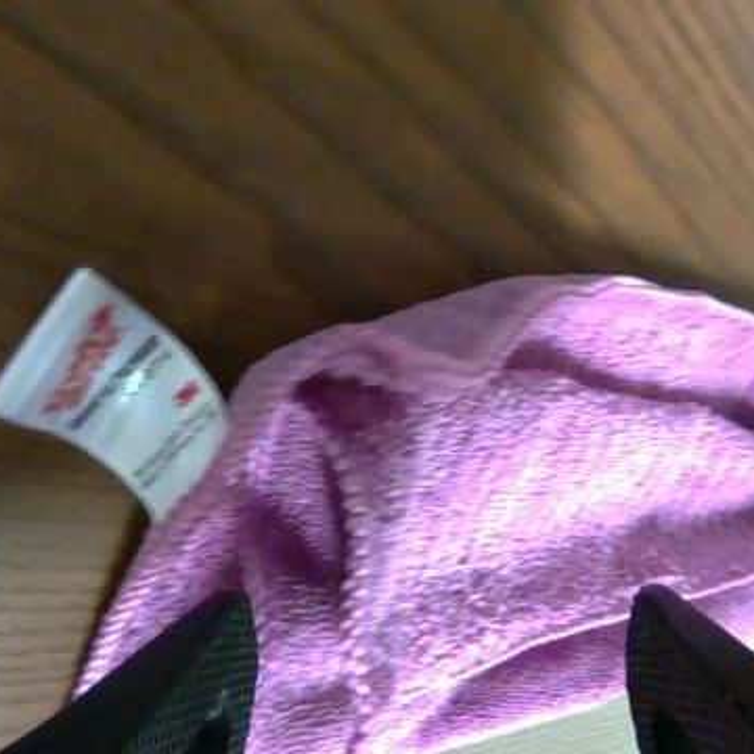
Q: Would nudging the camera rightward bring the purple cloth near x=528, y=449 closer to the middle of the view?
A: Yes
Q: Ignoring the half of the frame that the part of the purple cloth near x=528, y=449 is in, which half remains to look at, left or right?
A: Left
